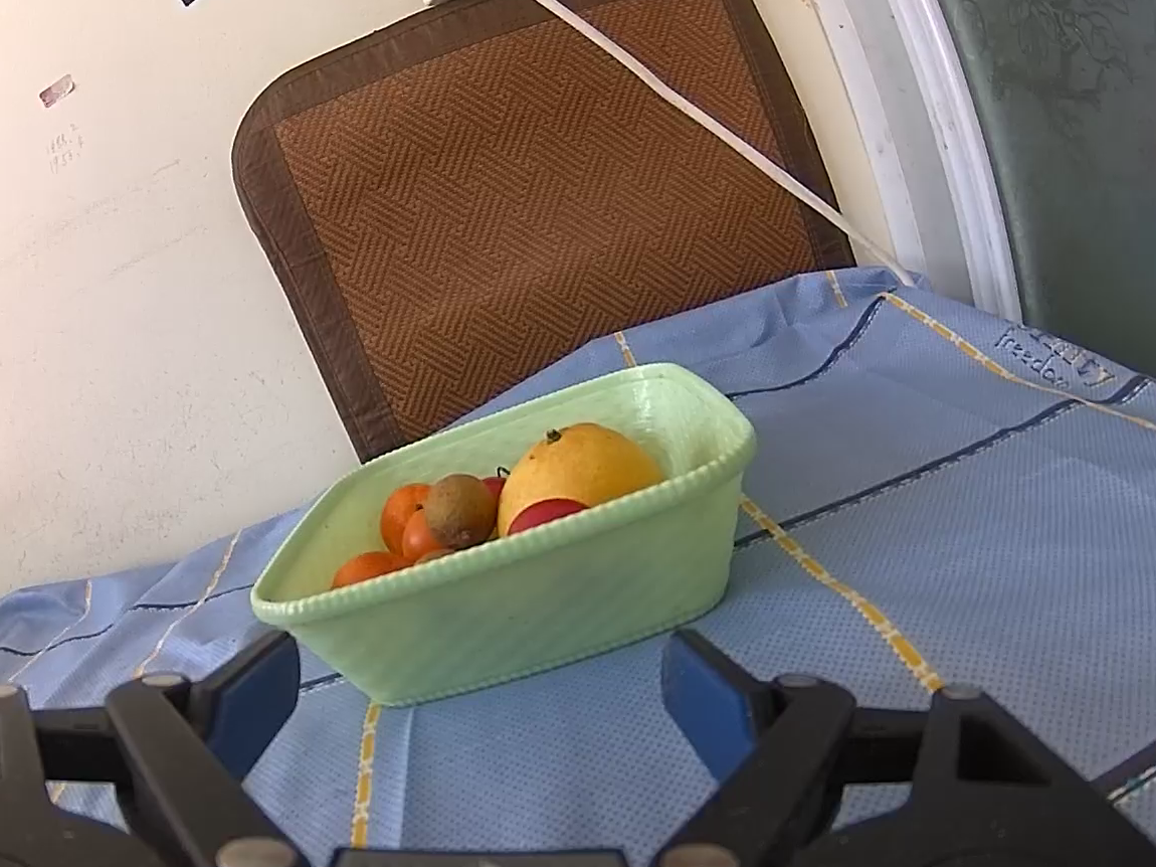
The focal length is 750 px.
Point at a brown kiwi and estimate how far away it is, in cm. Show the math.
Pixel: (457, 507)
Edge pixels: (428, 525), (493, 496)
Size in the image = √((493 - 428)² + (525 - 496)²) = 71 px
True size ≈ 2.5 cm
Depth = focal length · true size / size in the image = 750 · 2.5 / 71 = 26.4 cm
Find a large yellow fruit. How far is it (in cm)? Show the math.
Pixel: (581, 462)
Edge pixels: (502, 491), (639, 446)
Size in the image = √((639 - 502)² + (491 - 446)²) = 144 px
True size ≈ 5.0 cm
Depth = focal length · true size / size in the image = 750 · 5.0 / 144 = 26.0 cm
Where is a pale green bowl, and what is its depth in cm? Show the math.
Pixel: (608, 575)
Edge pixels: (276, 626), (748, 463)
Size in the image = √((748 - 276)² + (626 - 463)²) = 499 px
True size ≈ 14.7 cm
Depth = focal length · true size / size in the image = 750 · 14.7 / 499 = 22.1 cm
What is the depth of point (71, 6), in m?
0.437
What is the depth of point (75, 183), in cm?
47.9
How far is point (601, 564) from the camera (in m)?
0.211
